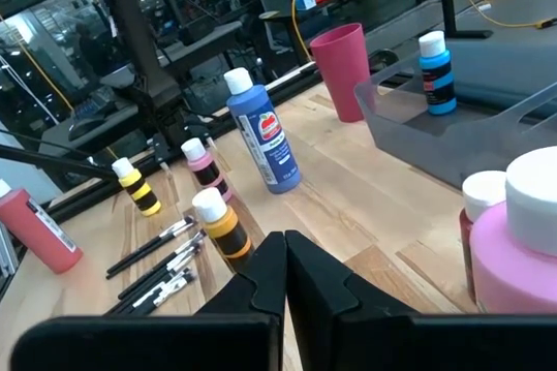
the blue bottle at pixel (248,102) breadth (m): 0.048
length estimate for the blue bottle at pixel (248,102) (m): 0.167
the red bottle at pixel (17,210) to the blue bottle at pixel (248,102) dist (m): 0.356
deeper of the blue bottle at pixel (248,102) and the red bottle at pixel (17,210): red bottle
